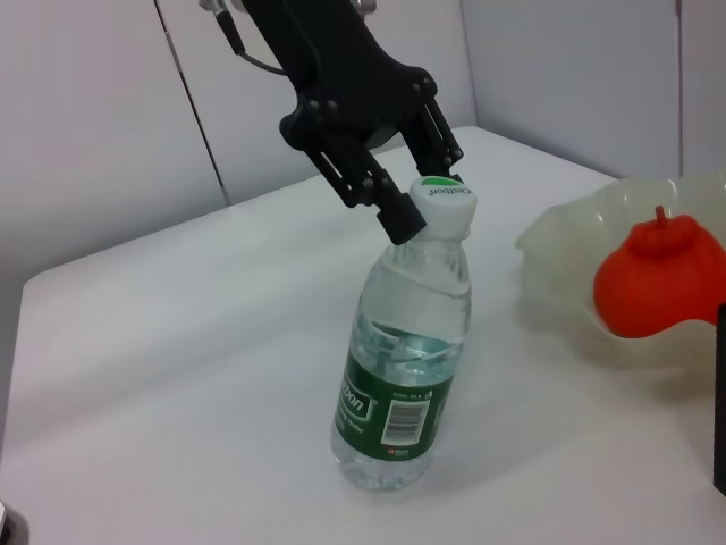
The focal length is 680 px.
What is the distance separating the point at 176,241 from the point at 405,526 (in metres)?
0.53

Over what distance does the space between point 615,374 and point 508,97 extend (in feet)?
1.64

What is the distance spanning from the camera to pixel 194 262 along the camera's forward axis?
2.452ft

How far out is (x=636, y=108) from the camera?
2.073 feet

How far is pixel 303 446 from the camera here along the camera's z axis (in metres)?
0.45

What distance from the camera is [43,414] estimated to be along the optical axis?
551 mm

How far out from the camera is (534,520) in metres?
0.36

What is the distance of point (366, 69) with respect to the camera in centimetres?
34.1

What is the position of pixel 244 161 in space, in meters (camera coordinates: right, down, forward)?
(-0.162, -0.144, 0.883)

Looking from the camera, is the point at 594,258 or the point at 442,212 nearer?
the point at 442,212

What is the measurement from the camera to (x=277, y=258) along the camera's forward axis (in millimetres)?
713

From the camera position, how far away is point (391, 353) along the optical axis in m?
0.35

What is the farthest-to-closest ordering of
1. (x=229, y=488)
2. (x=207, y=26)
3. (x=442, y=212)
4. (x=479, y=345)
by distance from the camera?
(x=207, y=26) → (x=479, y=345) → (x=229, y=488) → (x=442, y=212)

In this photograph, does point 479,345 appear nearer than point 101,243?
Yes

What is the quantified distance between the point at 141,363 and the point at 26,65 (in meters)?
0.39

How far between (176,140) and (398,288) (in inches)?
22.75

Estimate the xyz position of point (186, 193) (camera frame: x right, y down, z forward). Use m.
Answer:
(-0.232, -0.102, 0.870)

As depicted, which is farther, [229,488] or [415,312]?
[229,488]

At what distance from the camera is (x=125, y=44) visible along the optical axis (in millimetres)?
776

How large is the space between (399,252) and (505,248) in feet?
0.97

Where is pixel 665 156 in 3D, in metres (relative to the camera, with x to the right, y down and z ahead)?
(0.263, -0.105, 0.618)

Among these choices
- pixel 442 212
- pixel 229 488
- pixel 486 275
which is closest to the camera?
pixel 442 212
